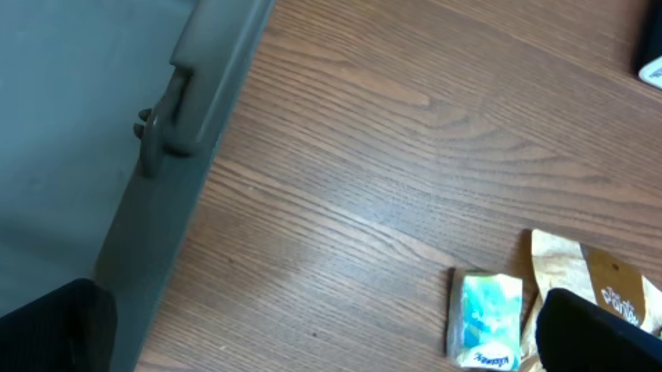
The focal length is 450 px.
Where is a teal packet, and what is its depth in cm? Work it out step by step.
Position in the image: (488, 293)
Opposite edges: (482, 368), (488, 274)
Span in the image = √((488 − 482)² + (368 − 274)²) = 94 px
Real span ≈ 7.3 cm
Distance = focal length × real span ÷ span in the image = 450 × 7.3 ÷ 94 = 34.9 cm
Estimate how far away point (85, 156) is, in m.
0.337
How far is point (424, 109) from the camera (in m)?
0.403
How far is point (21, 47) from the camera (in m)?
0.341
